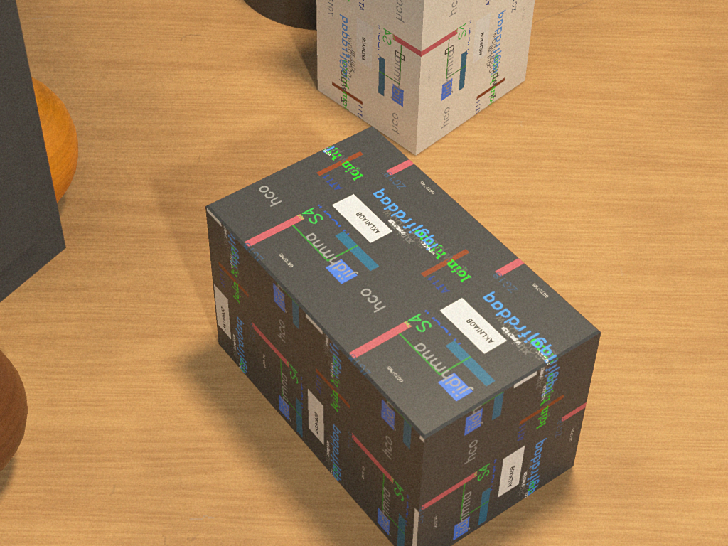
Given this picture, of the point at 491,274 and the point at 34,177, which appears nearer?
the point at 34,177

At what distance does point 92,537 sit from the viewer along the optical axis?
0.474 metres

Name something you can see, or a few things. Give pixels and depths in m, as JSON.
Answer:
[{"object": "box", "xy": [399, 339], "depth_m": 0.438}]

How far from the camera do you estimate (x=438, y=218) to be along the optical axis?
47.5 cm

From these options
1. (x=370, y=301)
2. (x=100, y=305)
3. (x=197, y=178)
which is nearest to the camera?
(x=370, y=301)

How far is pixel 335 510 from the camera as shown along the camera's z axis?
0.483 metres

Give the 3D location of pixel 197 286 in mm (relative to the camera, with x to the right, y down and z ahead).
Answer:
(-65, 5, 552)

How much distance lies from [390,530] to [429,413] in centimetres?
6.7

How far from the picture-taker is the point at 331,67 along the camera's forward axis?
0.614 metres

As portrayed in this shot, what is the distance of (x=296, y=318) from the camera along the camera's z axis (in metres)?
0.454

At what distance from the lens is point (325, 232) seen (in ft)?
1.540

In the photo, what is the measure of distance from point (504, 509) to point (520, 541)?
0.49 inches

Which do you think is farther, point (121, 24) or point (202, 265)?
point (121, 24)

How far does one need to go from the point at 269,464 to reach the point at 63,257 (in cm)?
13.0

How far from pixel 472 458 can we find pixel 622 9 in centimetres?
31.0

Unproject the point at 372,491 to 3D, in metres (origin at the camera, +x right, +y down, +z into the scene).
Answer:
(0.003, 0.072, 0.467)

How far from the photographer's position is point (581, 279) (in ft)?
1.826

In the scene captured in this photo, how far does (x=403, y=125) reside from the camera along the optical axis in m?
0.598
